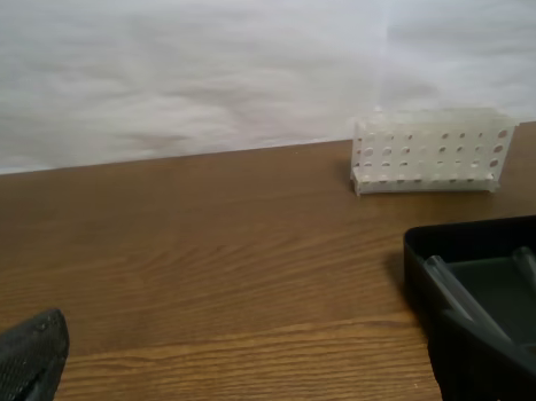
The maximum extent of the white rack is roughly 188 millimetres.
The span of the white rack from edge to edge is 102 millimetres.
